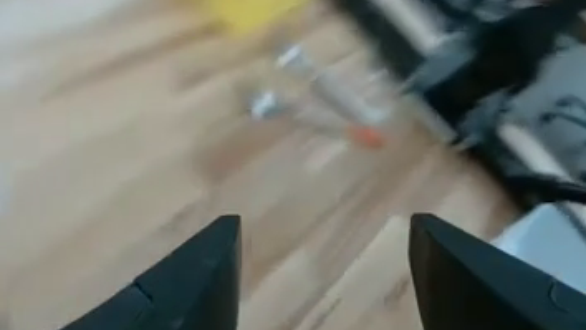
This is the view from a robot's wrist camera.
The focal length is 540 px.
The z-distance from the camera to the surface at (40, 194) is 14.8 in.
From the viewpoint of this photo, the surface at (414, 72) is 29.1 in away.
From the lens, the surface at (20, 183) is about 14.7 in away.
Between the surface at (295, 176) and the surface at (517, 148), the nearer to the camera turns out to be the surface at (295, 176).
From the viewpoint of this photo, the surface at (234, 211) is 18.2 in away.
